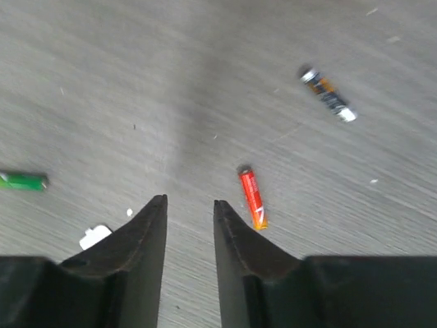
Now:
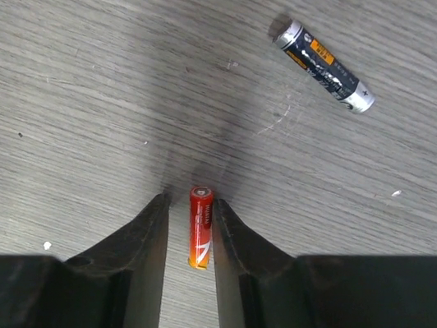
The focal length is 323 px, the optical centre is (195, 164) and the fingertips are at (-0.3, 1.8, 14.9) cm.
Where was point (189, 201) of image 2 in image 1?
[239, 179]
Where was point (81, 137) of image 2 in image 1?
[174, 130]
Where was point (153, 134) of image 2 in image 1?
[221, 131]
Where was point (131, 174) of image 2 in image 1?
[201, 159]
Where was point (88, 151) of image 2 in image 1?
[176, 140]
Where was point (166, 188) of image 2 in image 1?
[222, 170]
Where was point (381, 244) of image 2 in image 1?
[366, 221]
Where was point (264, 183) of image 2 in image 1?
[288, 170]
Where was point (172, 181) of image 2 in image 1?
[228, 164]
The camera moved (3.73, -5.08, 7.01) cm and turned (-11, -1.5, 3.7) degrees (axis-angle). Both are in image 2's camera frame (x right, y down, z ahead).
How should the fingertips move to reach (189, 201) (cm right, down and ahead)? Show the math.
Same point in image 1: (239, 179)
Lens distortion: small
Corrected for the turn = (239, 179) rotated by (11, 1.5, -3.7) degrees = (247, 113)
Shift in y = 113 − 201 = -88 px
Pixels from centre = 113 − 164 = -51 px
Depth = (focal length × move down − pixels from centre × move ahead) ÷ shift = (323 × (-5.08) − (-51) × 7.01) ÷ (-88) = (-1640.84 − (-357.51)) ÷ (-88) = -1283.33 ÷ (-88) = 14.6 cm
Right of the camera = (x − centre x) × depth ÷ focal length = (189 − 195) × 14.6 ÷ 323 = -0.3 cm
Down from the camera = (y − centre y) × depth ÷ focal length = (201 − 164) × 14.6 ÷ 323 = 1.7 cm
From the fingertips = (right, down, depth) − fingertips = (-0.3, 1.7, 14.6) − (-0.3, 1.8, 14.9) = (0.0, -0.1, -0.3) cm
If I closed now, would that point be between the fingertips? yes
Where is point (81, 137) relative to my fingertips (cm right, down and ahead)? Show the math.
Same point in image 1: (174, 130)
Lens distortion: small
Corrected for the turn = (174, 130) rotated by (11, 1.5, -3.7) degrees = (178, 67)
Shift in x = 178 − 81 = 97 px
Pixels from centre = 178 − 195 = -17 px
Depth = (focal length × move right − pixels from centre × move ahead) ÷ shift = (323 × 3.73 − (-17) × 7.01) ÷ 97 = (1204.79 − (-119.17)) ÷ 97 = 1323.96 ÷ 97 = 13.6 cm
Right of the camera = (x − centre x) × depth ÷ focal length = (81 − 195) × 13.6 ÷ 323 = -4.8 cm
Down from the camera = (y − centre y) × depth ÷ focal length = (137 − 164) × 13.6 ÷ 323 = -1.1 cm
From the fingertips = (right, down, depth) − fingertips = (-4.8, -1.1, 13.6) − (-0.3, 1.8, 14.9) = (-4.5, -2.9, -1.3) cm
If I closed now, would that point be between the fingertips? no
